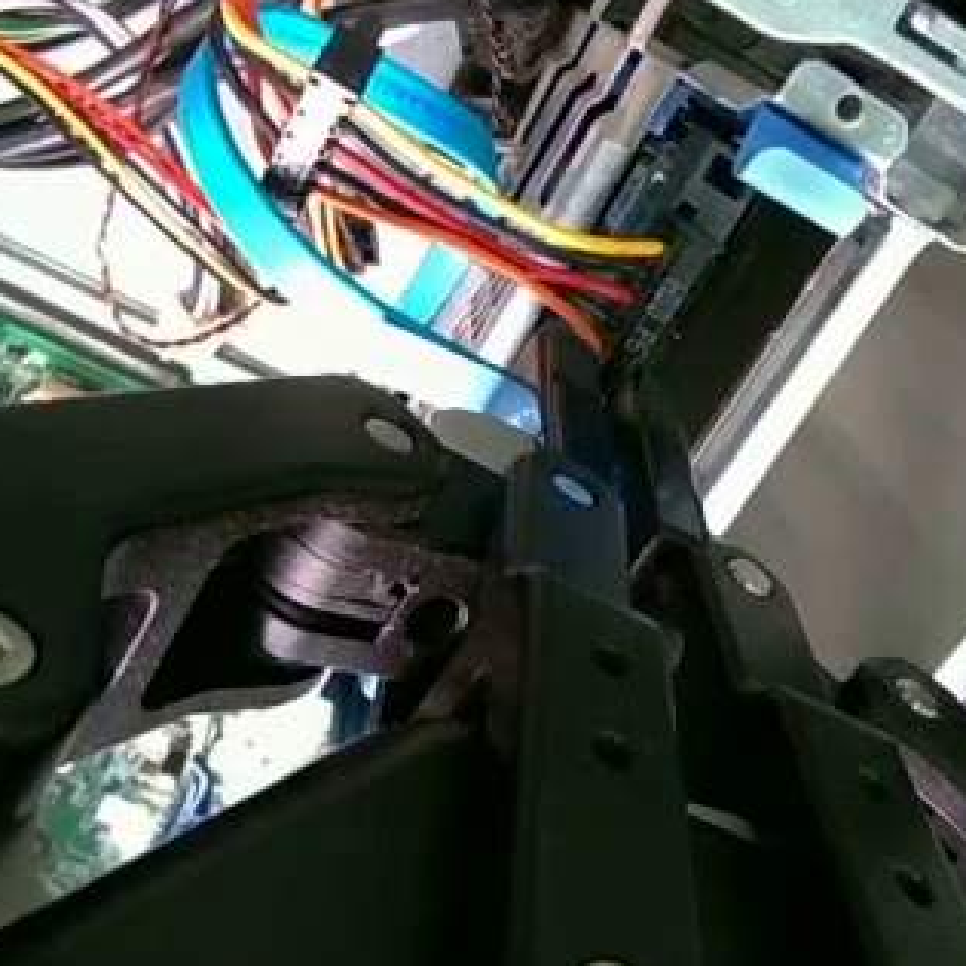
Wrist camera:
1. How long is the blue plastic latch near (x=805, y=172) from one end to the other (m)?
About 0.018 m.
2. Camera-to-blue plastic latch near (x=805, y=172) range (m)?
About 0.147 m.
